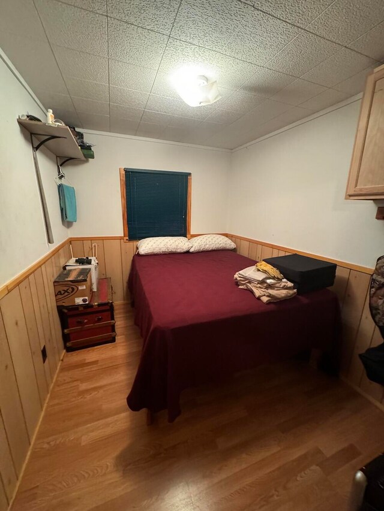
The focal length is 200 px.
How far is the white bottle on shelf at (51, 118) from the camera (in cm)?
141.4
